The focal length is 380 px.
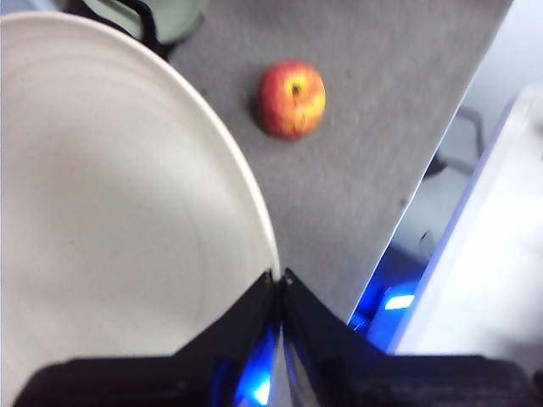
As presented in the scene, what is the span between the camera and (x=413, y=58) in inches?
18.23

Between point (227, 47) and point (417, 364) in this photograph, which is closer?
point (417, 364)

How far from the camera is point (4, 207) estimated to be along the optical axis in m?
0.186

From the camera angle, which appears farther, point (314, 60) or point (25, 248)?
point (314, 60)

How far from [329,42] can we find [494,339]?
0.373 metres

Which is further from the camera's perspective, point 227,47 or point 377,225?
point 227,47

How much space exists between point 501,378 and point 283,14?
0.486 metres

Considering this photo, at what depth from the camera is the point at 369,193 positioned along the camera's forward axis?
1.379 ft

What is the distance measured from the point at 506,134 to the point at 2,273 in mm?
471

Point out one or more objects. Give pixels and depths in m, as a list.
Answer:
- plate (109, 213): 0.174 m

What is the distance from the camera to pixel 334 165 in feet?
1.397

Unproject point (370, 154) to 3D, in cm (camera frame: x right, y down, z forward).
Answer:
(10.3, -5.5, 43.1)

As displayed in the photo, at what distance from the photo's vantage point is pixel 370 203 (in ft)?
1.370

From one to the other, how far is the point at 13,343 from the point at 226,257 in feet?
0.410

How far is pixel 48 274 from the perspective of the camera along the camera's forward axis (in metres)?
0.190

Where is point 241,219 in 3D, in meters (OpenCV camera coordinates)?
(-0.014, 0.006, 0.151)

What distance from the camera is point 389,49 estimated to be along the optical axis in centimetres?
46.4

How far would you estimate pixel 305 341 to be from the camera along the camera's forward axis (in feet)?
0.279
